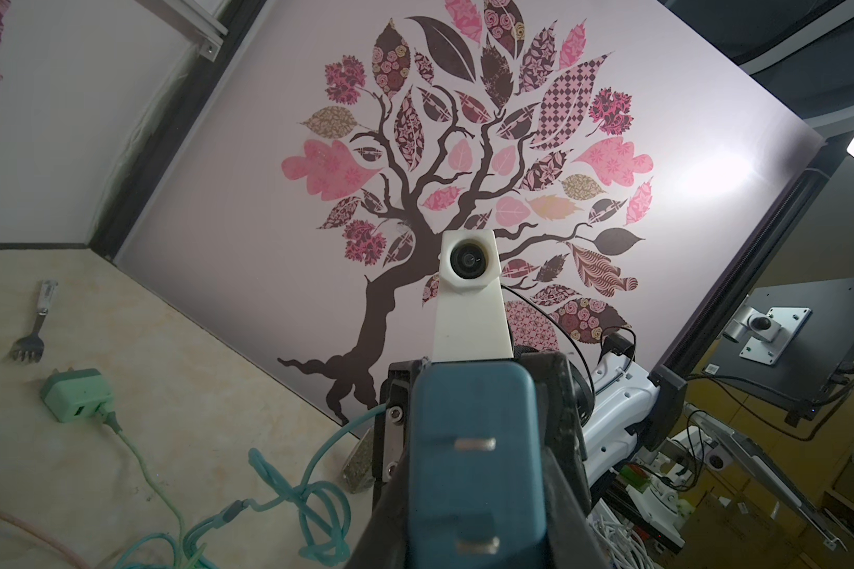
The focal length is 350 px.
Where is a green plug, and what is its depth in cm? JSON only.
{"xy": [76, 392], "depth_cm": 36.8}
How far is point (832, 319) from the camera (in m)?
0.543
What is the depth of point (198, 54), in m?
0.633
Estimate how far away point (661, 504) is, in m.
1.170
